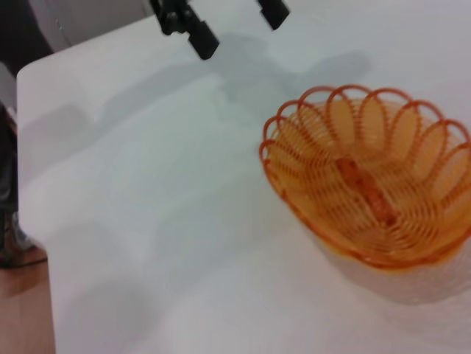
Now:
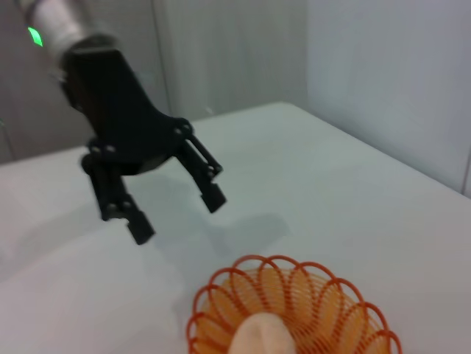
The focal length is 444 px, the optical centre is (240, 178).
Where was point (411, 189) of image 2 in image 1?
out of view
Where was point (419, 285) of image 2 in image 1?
out of view
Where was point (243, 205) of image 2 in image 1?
[307, 54]
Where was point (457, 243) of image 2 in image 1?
out of view
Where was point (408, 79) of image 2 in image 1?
out of view
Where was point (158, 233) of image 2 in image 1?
[220, 87]
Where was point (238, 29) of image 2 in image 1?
out of view
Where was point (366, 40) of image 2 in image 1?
out of view
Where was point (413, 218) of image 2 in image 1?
out of view
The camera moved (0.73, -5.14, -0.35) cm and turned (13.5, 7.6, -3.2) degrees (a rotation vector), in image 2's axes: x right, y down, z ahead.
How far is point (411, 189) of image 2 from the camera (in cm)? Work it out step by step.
Match in image 1: out of view, so can't triangulate
Estimated depth ≈ 60.1 cm
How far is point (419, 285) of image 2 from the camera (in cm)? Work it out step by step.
Match in image 1: out of view, so can't triangulate
Estimated depth ≈ 44.6 cm
